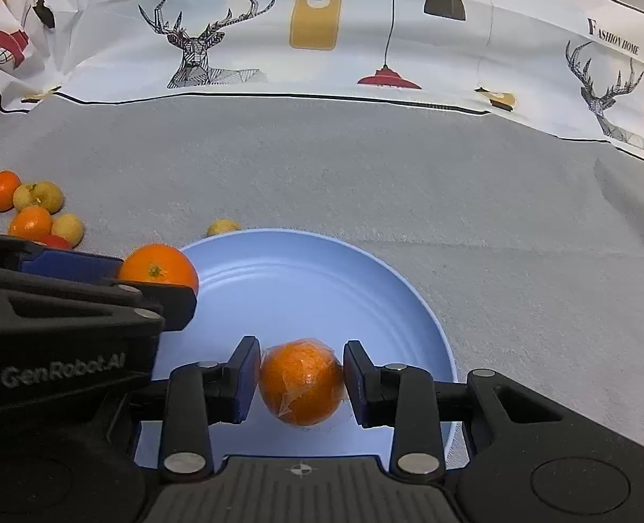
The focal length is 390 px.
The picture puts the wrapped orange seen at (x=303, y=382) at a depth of 13.4 cm.
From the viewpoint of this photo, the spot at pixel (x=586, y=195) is 35.3 cm away.
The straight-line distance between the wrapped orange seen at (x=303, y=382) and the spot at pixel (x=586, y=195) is 38.0 cm.
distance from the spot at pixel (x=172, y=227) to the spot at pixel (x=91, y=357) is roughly 23.3 cm
